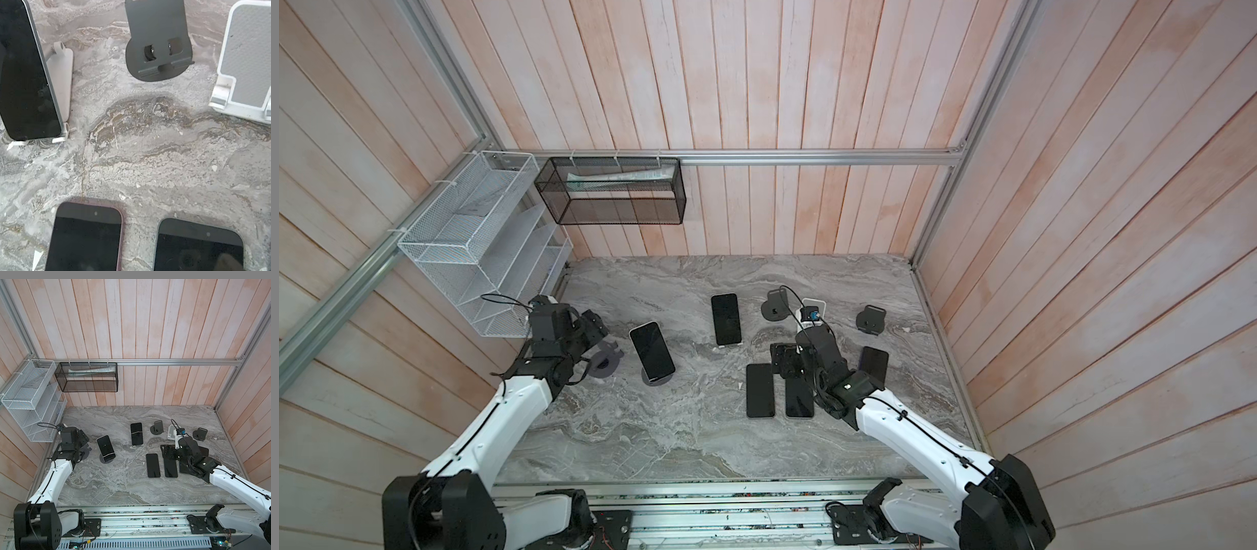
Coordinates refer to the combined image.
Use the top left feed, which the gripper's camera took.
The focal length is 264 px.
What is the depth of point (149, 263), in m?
0.241
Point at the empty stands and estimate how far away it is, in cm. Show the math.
Pixel: (157, 27)
Edge pixels: (130, 35), (187, 26)
Apparent size = √((187 - 130)² + (35 - 26)²) = 58 px
True size ≈ 6.0 cm
Distance from the camera = focal length × true size / apparent size = 264 × 6.0 / 58 = 27.3 cm
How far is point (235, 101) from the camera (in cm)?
26.5
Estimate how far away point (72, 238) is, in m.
0.253
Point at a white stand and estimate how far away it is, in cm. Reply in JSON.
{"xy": [62, 68], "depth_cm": 35.8}
